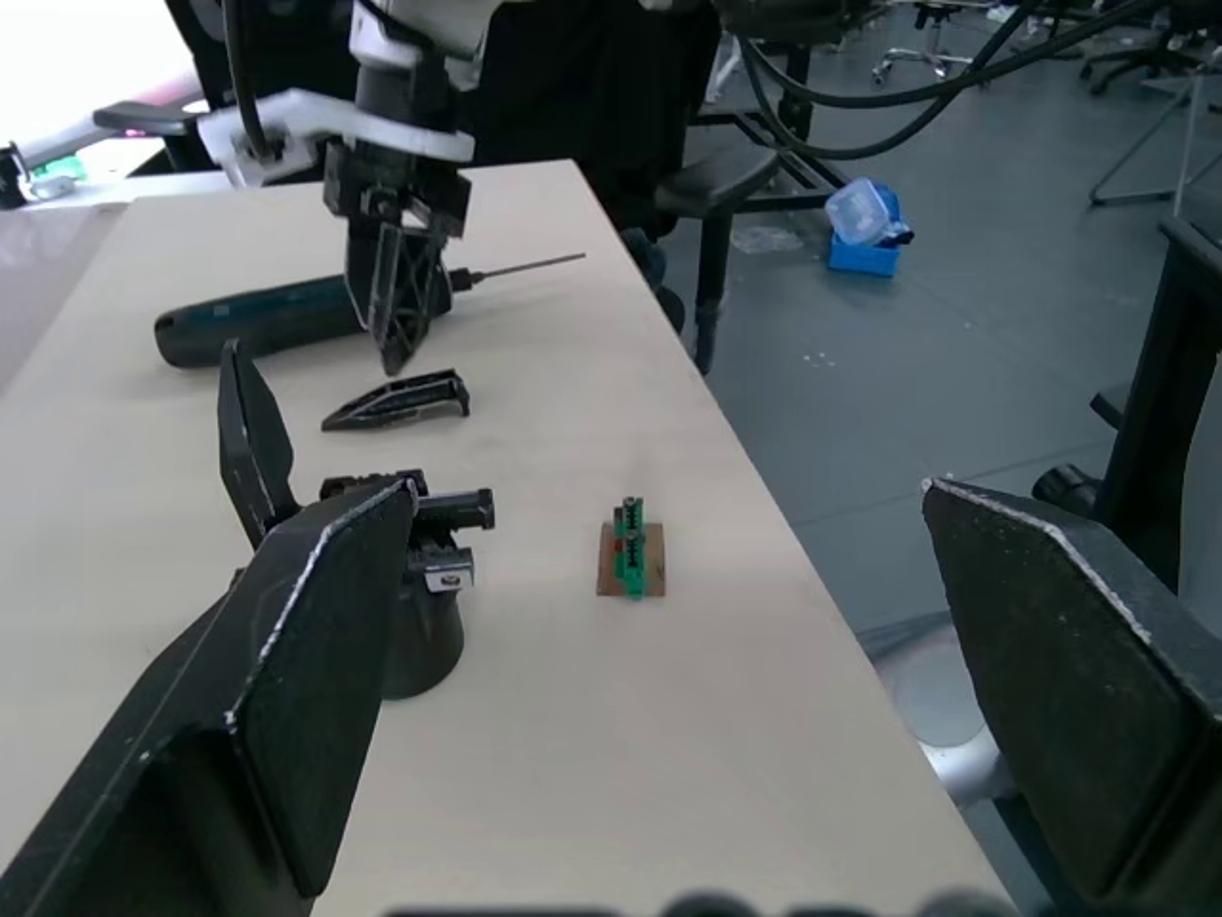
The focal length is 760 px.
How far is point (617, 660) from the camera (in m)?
0.283
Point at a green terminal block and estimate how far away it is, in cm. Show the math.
Location: (631, 514)
Opposite edges: (629, 497), (629, 597)
Size in pixels = 597 − 497 = 100 px
Real size ≈ 4.4 cm
Depth = focal length × real size ÷ size in pixels = 760 × 4.4 ÷ 100 = 33.4 cm
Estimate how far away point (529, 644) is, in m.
0.289
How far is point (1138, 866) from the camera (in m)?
0.063
